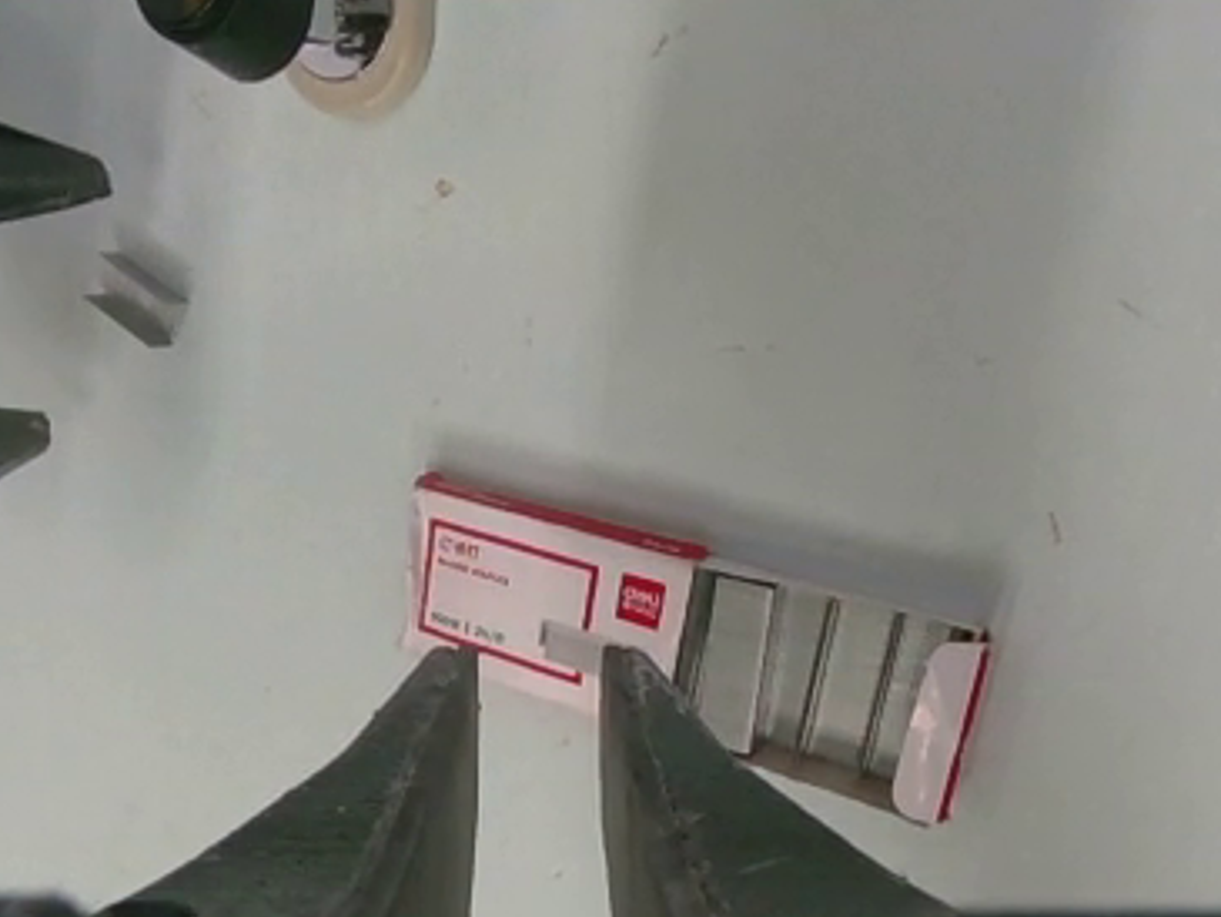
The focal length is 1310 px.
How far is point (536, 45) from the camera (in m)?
0.268
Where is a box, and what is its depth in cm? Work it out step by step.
Location: (848, 694)
Opposite edges: (413, 567), (969, 730)
Apparent span = sqrt((969 - 413)**2 + (730 - 567)**2) = 579 px
True span ~ 12.2 cm
Distance from the camera = focal length * true span / apparent span = 1310 * 12.2 / 579 = 27.6 cm
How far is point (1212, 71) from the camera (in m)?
0.213
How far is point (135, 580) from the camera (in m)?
0.349
